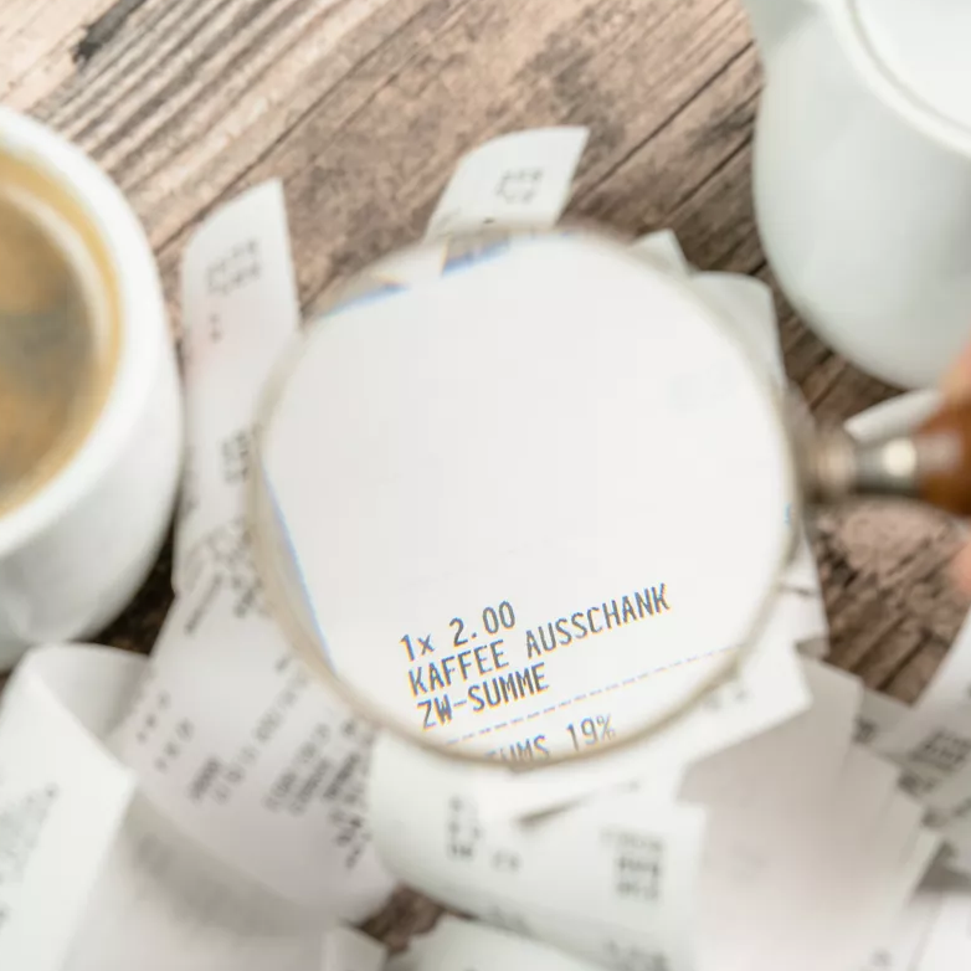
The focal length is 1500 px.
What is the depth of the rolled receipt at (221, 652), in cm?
40.8
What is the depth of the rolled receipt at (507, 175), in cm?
42.6
